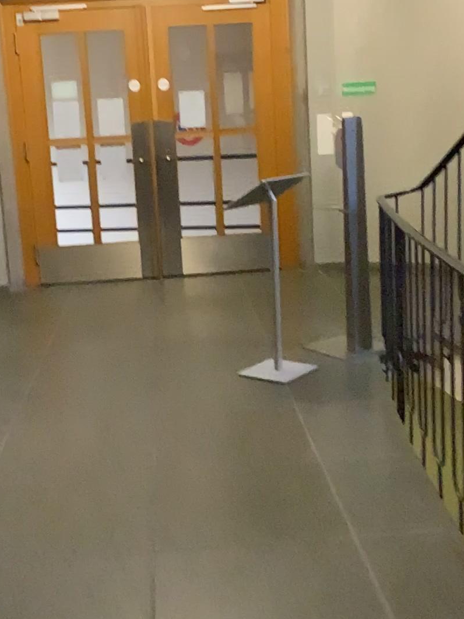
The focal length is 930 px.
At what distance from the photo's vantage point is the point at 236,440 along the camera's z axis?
13.6ft

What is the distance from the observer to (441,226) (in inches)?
190

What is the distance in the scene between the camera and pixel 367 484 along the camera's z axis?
11.9 ft

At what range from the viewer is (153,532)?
3.33 meters

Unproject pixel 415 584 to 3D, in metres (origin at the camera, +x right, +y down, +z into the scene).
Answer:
(0.56, 0.84, 2.90)

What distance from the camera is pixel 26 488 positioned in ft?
12.3

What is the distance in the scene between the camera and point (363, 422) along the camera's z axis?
4.32 metres

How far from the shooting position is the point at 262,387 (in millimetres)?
4874

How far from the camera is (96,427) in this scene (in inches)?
173

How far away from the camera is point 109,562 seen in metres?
3.13
